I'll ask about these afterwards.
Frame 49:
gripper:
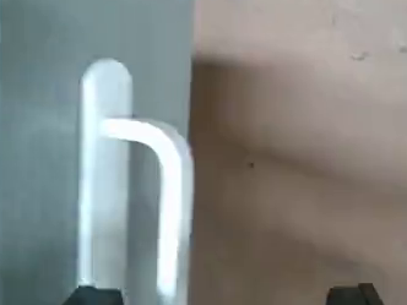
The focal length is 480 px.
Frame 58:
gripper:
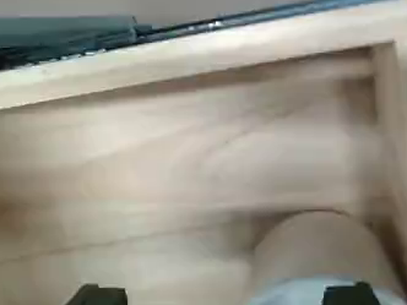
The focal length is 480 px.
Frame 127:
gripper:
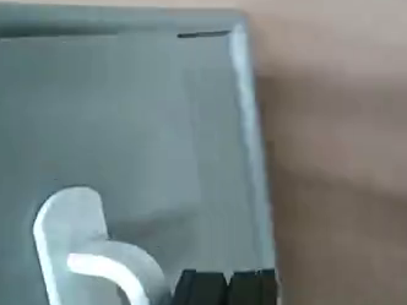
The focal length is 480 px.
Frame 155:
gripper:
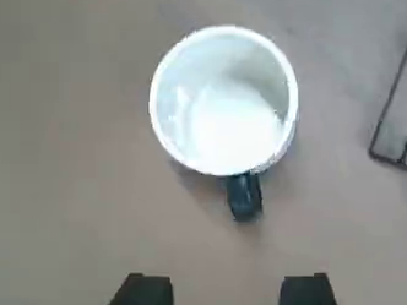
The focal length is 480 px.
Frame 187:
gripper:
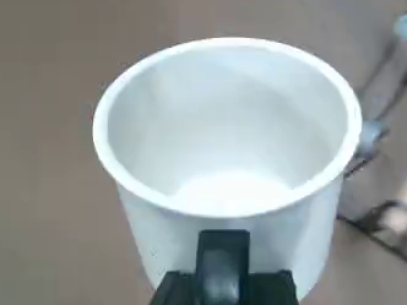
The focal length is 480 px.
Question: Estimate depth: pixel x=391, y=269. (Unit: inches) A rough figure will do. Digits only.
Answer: 16

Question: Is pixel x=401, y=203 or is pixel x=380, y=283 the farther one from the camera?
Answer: pixel x=380, y=283

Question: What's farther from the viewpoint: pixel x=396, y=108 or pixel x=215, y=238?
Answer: pixel x=396, y=108

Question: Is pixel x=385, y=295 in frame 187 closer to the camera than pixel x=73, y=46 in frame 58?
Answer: no

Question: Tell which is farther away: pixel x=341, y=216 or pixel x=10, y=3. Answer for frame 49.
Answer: pixel x=341, y=216

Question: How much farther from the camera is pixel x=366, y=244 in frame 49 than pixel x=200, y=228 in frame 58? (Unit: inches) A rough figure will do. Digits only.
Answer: 4

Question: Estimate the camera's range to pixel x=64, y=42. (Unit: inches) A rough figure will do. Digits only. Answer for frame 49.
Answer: 6

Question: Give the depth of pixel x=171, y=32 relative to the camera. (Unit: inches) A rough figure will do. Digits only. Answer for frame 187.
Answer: 19

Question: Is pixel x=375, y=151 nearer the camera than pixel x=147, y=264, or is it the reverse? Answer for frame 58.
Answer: pixel x=375, y=151

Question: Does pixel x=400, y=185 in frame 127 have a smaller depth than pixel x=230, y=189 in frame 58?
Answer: no

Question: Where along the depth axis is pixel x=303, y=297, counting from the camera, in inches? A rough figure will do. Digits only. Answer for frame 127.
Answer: 17

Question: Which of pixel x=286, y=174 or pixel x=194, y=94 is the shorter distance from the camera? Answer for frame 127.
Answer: pixel x=194, y=94

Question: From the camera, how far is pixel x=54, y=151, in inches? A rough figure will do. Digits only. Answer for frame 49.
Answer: 6

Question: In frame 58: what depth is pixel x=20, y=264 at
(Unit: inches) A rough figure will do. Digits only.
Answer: 13

